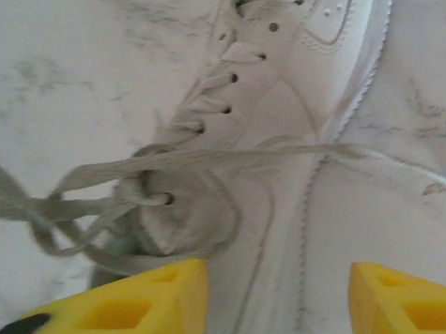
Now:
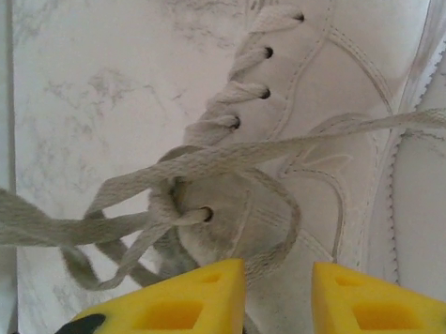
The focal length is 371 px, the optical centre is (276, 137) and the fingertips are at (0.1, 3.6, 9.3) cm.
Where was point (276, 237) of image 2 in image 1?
[221, 225]
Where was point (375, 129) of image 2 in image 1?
[306, 152]
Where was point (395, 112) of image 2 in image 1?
[321, 140]
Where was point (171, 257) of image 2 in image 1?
[122, 236]
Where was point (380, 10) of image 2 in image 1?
[321, 63]
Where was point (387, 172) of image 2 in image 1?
[305, 189]
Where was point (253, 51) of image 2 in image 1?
[222, 74]
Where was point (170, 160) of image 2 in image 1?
[148, 156]
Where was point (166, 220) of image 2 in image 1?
[134, 199]
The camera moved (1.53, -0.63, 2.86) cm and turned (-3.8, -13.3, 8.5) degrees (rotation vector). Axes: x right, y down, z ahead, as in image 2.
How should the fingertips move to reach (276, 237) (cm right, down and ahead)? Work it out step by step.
Same point in image 1: (221, 225)
Lens distortion: small
Corrected for the turn = (221, 225) rotated by (3.8, 13.3, -8.5) degrees = (319, 200)
Shift in x = 319 - 276 = 43 px
Pixels from centre = 319 - 276 = 43 px
Depth = (focal length · move right - pixels from centre · move ahead) / shift = (371 · 1.53 - 43 · 2.86) / 43 = (567.63 - 122.98) / 43 = 444.65 / 43 = 10.3 cm
Right of the camera = (x - centre x) · depth / focal length = (276 - 276) · 10.3 / 371 = 0.0 cm
Down from the camera = (y - centre y) · depth / focal length = (237 - 137) · 10.3 / 371 = 2.8 cm
From the fingertips = (right, down, depth) - fingertips = (0.0, 2.8, 10.3) - (0.1, 3.6, 9.3) = (-0.1, -0.8, 1.0) cm
Between the fingers? maybe
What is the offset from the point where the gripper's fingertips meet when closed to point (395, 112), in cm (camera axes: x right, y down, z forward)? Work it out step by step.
Same point in image 1: (321, 140)
Lens distortion: small, but there's too little parallax to triangulate reliably
Depth ≈ 13.0 cm
Right of the camera = (x - centre x) · depth / focal length = (395 - 276) · 13.0 / 371 = 4.2 cm
Down from the camera = (y - centre y) · depth / focal length = (112 - 137) · 13.0 / 371 = -0.9 cm
From the fingertips = (right, down, depth) - fingertips = (4.2, -0.9, 13.0) - (0.1, 3.6, 9.3) = (4.1, -4.5, 3.7) cm
Between the fingers? no
